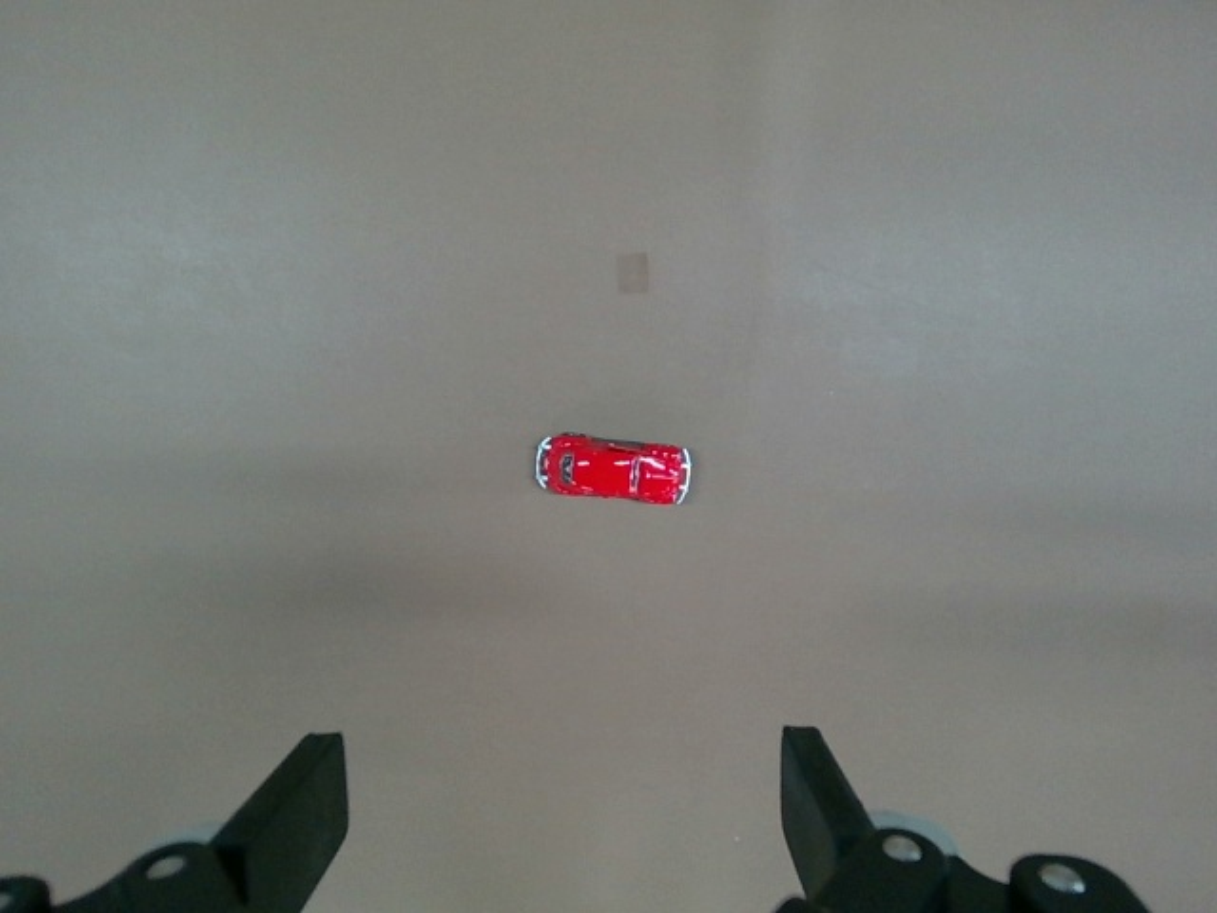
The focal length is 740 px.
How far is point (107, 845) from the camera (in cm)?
62.0
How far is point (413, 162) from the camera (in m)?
0.546
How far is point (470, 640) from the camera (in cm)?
59.8
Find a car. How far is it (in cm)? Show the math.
Position in the image: (577, 465)
Opposite edges: (535, 461), (688, 475)
Apparent size = √((688 - 535)² + (475 - 461)²) = 154 px
Physical size ≈ 11.8 cm
Distance = focal length · physical size / apparent size = 740 · 11.8 / 154 = 56.7 cm
